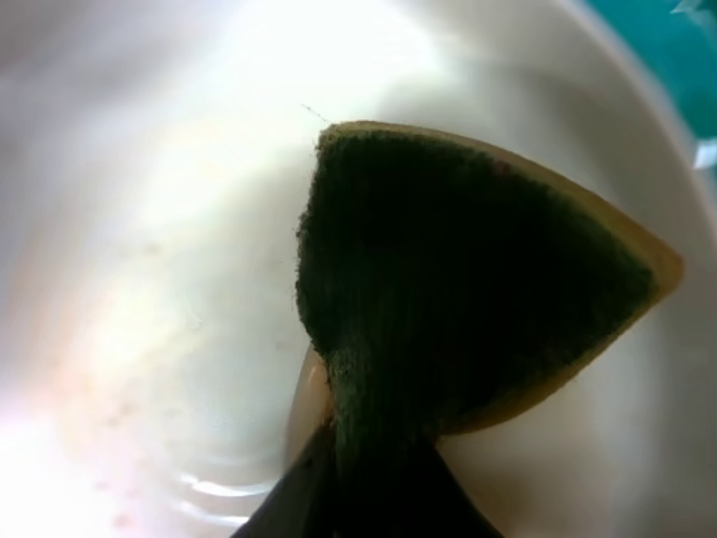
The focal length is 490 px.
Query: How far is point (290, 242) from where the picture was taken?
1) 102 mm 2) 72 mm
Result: 1)
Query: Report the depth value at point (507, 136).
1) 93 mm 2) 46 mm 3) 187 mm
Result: 1)
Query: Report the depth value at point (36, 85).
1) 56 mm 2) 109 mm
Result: 2)
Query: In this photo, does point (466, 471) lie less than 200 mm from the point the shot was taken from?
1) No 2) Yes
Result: 2)
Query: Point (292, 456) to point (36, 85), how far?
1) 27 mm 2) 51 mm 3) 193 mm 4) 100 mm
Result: 4)
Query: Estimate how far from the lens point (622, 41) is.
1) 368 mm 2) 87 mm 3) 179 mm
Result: 2)
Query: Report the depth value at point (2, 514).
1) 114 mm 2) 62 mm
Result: 1)
